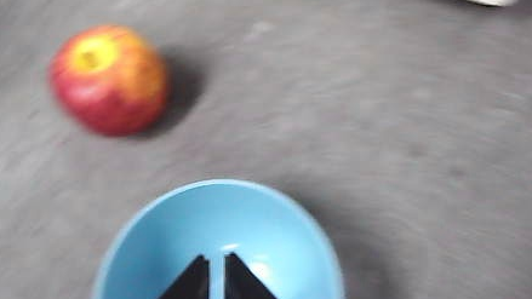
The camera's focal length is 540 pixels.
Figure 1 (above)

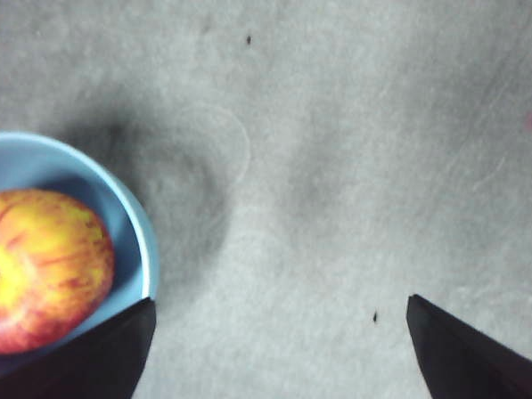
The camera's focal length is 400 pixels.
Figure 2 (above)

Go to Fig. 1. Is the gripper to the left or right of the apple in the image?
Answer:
right
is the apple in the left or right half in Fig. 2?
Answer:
left
